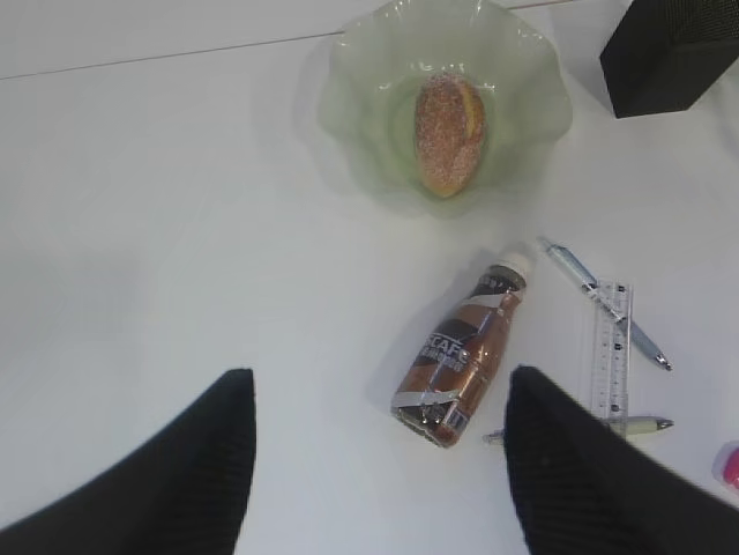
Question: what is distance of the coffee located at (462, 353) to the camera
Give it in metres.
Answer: The depth of the coffee located at (462, 353) is 0.428 m.

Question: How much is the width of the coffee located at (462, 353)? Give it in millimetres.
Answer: Side to side, the width of the coffee located at (462, 353) is about 57 mm.

